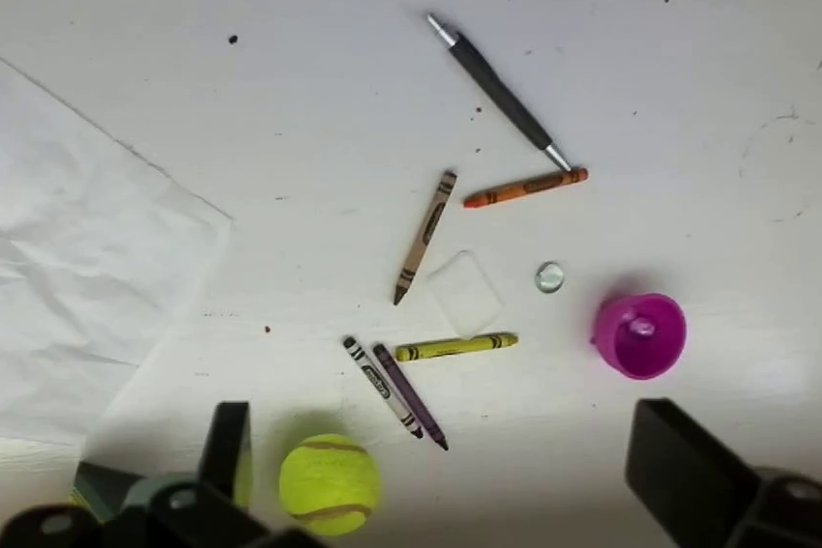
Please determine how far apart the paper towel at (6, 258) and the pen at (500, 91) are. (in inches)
~12.5 in

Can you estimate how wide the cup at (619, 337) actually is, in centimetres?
Somewhere near 6.3 cm.

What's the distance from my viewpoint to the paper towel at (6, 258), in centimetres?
Somewhere near 40.7 cm.

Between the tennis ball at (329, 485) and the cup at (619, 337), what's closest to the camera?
the tennis ball

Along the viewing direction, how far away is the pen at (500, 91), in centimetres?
Looks like 45.1 cm.

